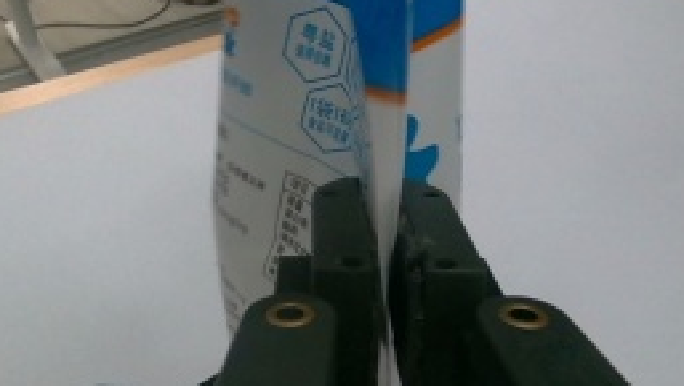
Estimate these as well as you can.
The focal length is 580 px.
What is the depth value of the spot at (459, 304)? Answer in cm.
8.1 cm from the camera.
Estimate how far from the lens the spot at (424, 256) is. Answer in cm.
Maybe 8.6 cm.
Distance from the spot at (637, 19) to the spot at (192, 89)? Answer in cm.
Looks like 35.4 cm.
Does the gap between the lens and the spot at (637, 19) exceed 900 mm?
no
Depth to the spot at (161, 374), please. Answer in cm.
About 20.2 cm.
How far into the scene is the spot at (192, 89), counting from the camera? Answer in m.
Maybe 0.345 m.
